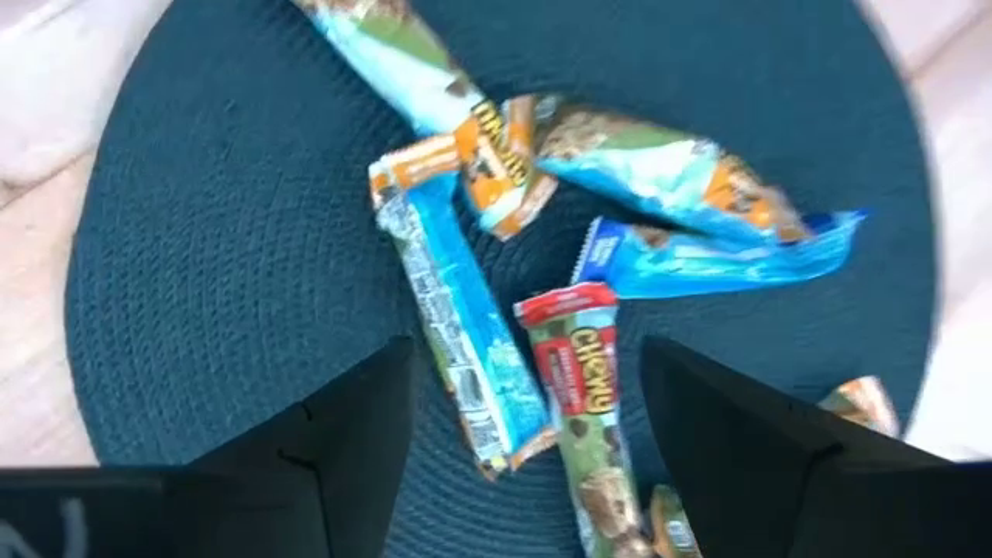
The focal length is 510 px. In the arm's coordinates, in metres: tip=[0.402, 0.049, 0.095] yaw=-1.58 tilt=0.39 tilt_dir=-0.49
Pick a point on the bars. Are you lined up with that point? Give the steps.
Bars: pixel (527, 450)
Where the gripper would land: (483, 321)
Error right in the picture ≈ 0.022 m
Error up in the picture ≈ -0.055 m
Picture right, in the arm's axes = (cos(yaw), sin(yaw)) = (cos(-1.58), sin(-1.58)) = (-0.009, -1.000)
Picture up, in the arm's axes = (-sin(yaw), cos(yaw)) = (1.000, -0.009)
Move = error right · picture right + error up · picture up = 0.022 · (-0.009, -1.000) + (-0.055) · (1.000, -0.009) = (-0.055, -0.022) m
New position = tip + move = (0.402, 0.049) + (-0.055, -0.022) = (0.347, 0.027) m
Distance to move = √((-0.055)² + (-0.022)²) = 0.059 m
Lined up (within 0.02 m)? 0.059 ≥ 0.02, so no
